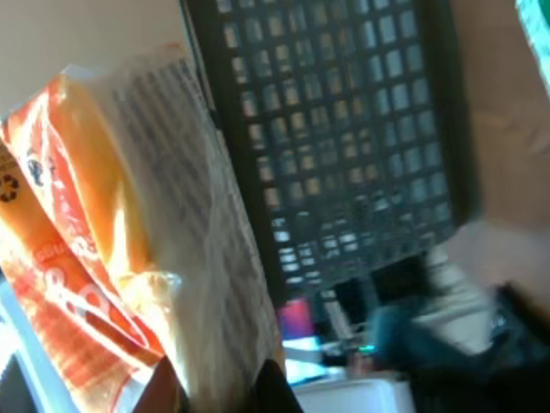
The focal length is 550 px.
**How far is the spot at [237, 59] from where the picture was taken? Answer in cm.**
55.3 cm

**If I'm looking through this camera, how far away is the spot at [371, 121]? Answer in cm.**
59.8 cm

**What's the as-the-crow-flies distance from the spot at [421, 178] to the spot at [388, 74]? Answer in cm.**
12.3 cm

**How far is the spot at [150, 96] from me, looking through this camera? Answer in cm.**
8.9 cm

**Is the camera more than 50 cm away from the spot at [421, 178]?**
Yep

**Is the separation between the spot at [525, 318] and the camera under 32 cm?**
Nope

